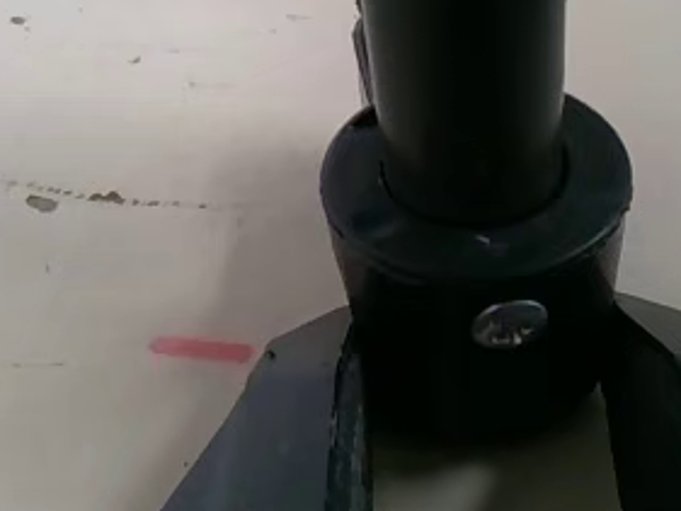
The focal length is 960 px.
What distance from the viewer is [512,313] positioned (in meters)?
0.080

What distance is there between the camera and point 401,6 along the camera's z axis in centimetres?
6.9

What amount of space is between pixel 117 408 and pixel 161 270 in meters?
0.018

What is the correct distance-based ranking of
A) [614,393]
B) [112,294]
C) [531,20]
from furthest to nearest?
[112,294]
[614,393]
[531,20]

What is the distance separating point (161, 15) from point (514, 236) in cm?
8.3

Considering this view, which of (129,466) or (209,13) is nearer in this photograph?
(129,466)

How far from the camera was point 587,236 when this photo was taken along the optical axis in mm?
78

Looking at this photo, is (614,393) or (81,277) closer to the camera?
(614,393)

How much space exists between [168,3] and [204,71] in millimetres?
17

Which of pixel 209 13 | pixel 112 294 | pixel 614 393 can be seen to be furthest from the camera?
pixel 209 13

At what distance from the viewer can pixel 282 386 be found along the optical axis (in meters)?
0.078

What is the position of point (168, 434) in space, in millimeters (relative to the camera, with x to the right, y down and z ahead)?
(-18, 19, 102)

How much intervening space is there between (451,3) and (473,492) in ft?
0.167

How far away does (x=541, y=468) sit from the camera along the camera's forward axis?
0.319 feet

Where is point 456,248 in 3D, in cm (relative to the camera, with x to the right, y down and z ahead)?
(1.0, -0.1, 7.9)

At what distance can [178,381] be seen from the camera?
0.346ft

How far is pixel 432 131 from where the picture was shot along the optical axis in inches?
2.98

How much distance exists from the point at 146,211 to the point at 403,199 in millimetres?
47

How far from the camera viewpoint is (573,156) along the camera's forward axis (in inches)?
3.29

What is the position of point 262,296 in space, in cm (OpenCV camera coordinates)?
(-0.9, 0.5, 11.1)

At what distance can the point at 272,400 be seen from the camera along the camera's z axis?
7.6 centimetres

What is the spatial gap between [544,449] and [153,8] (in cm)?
8.8

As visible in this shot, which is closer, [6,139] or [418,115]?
[418,115]
